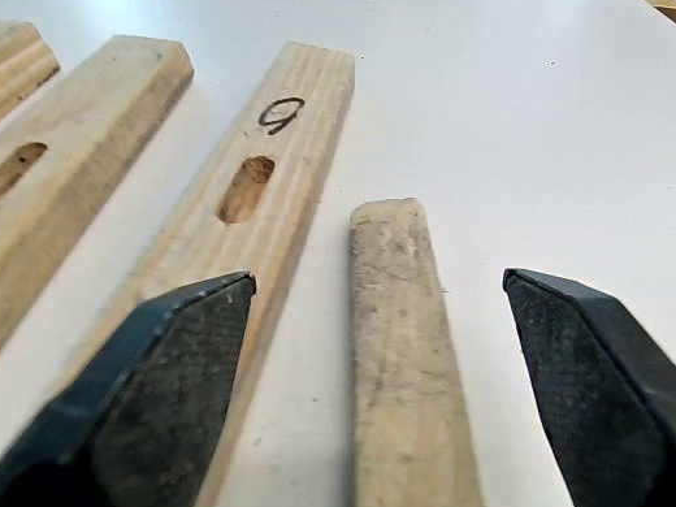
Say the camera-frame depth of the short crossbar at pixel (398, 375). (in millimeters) 93
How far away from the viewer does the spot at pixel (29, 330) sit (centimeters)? 11.7
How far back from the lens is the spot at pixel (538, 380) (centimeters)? 7.9
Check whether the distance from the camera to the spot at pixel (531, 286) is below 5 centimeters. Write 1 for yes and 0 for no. 0
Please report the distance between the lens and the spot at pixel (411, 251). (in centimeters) 12.2
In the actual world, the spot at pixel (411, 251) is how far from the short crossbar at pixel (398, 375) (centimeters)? 4.3
